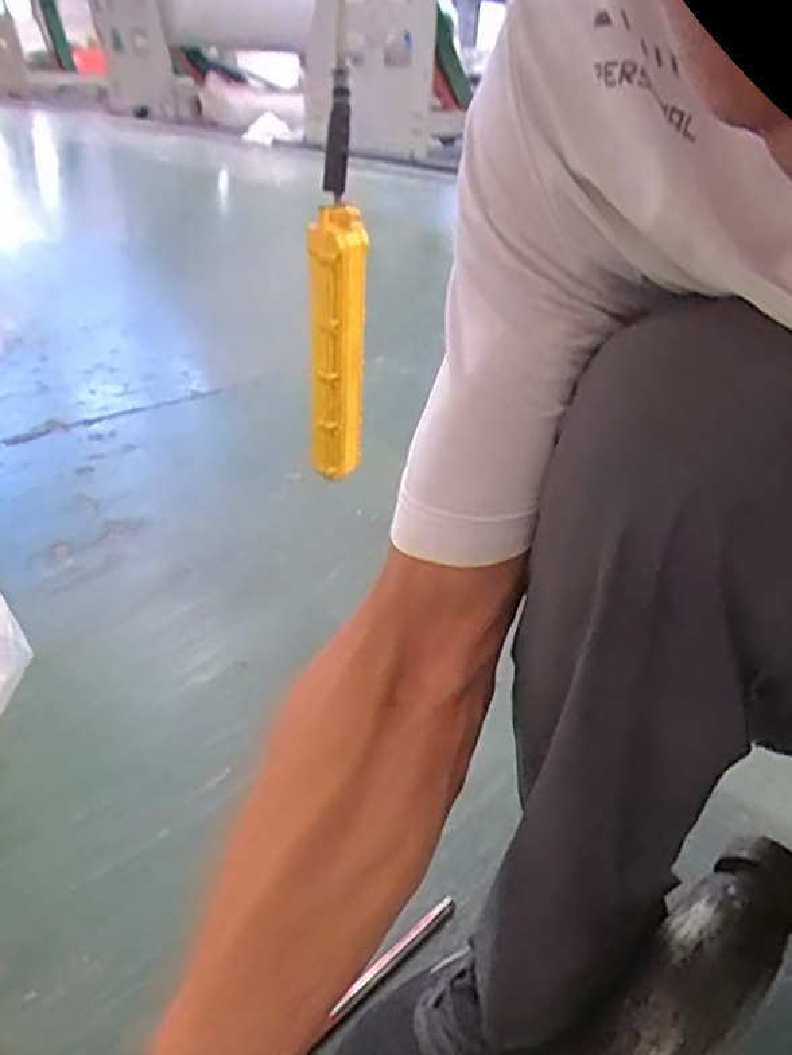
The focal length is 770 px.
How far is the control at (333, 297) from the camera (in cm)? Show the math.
Endpoints: (338, 64), (335, 479)
True size ~ 46.9 cm
Size in the image = sqrt((338 - 335)**2 + (479 - 64)**2) = 415 px
Distance = focal length * true size / size in the image = 770 * 46.9 / 415 = 87.0 cm
